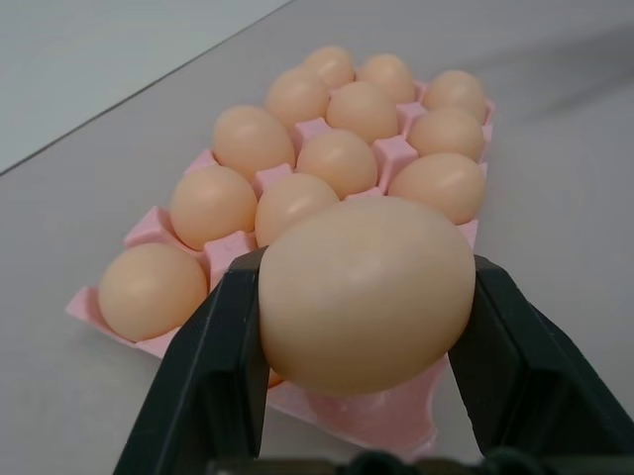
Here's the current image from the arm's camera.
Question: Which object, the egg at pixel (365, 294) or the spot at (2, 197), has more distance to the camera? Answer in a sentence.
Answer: Ranking the egg at pixel (365, 294) and the spot at (2, 197) by depth, the farther comes out as the spot at (2, 197).

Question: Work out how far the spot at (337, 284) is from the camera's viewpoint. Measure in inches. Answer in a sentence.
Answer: In camera coordinates, the spot at (337, 284) has a depth of 2.7 in.

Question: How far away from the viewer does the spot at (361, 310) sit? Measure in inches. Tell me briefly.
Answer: The spot at (361, 310) sits 2.7 in from the camera.

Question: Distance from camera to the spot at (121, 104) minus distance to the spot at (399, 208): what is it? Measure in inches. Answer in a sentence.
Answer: With the spot at (399, 208) set to zero depth, the spot at (121, 104) sits at 8.0 in.

